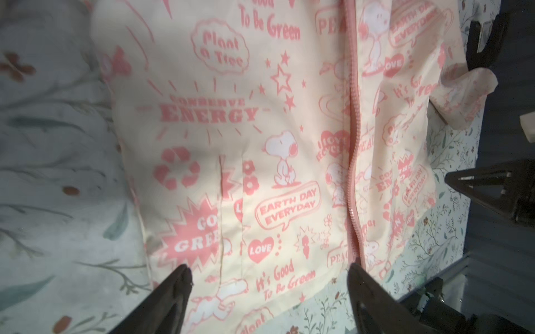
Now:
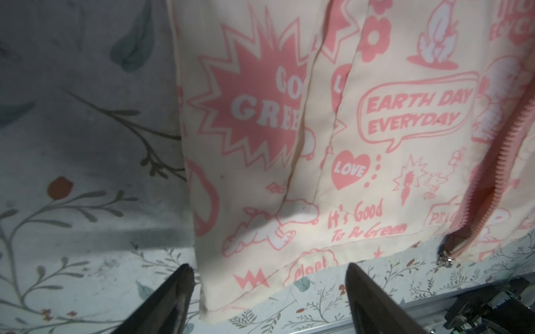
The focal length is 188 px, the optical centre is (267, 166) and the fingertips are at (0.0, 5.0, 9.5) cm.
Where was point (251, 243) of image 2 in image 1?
[201, 321]
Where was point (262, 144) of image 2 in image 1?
[196, 259]
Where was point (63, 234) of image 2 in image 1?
out of view
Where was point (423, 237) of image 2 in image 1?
[334, 274]
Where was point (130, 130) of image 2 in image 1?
[113, 271]
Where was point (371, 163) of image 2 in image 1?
[274, 240]
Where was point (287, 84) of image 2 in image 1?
[206, 222]
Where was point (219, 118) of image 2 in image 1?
[169, 255]
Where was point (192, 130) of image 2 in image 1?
[154, 266]
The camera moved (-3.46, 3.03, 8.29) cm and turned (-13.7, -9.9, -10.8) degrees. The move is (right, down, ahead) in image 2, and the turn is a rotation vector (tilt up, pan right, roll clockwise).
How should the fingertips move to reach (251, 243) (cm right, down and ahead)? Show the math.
Same point in image 1: (201, 321)
Lens distortion: small
Corrected for the turn = (201, 321) rotated by (13.7, 9.9, 10.8) degrees = (223, 243)
Disparity in x = 223 - 251 = -28 px
Pixels from centre = 223 - 267 = -44 px
Depth = (focal length × move right - pixels from centre × move ahead) / disparity = (188 × (-3.46) - (-44) × 8.29) / (-28) = (-650.48 - (-364.76)) / (-28) = -285.72 / (-28) = 10.2 cm
Right of the camera ≈ -0.8 cm
Down from the camera ≈ 3.9 cm
Offset = (right, down, depth) - fingertips = (-0.8, 3.9, 10.2) - (0.0, 5.0, 9.5) = (-0.8, -1.1, 0.7) cm
Would the fingertips close on that exact spot? maybe
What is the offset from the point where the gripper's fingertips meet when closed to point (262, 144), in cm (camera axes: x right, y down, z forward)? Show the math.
Same point in image 1: (196, 259)
Lens distortion: small, but non-square pixels can throw off triangulation
Estimated depth ≈ 8.9 cm
Right of the camera = (x - centre x) × depth / focal length = (262 - 267) × 8.9 / 188 = -0.2 cm
Down from the camera = (y - centre y) × depth / focal length = (144 - 166) × 8.9 / 188 = -1.0 cm
Offset = (right, down, depth) - fingertips = (-0.2, -1.0, 8.9) - (0.0, 5.0, 9.5) = (-0.2, -6.0, -0.6) cm
Would the fingertips close on that exact spot? no
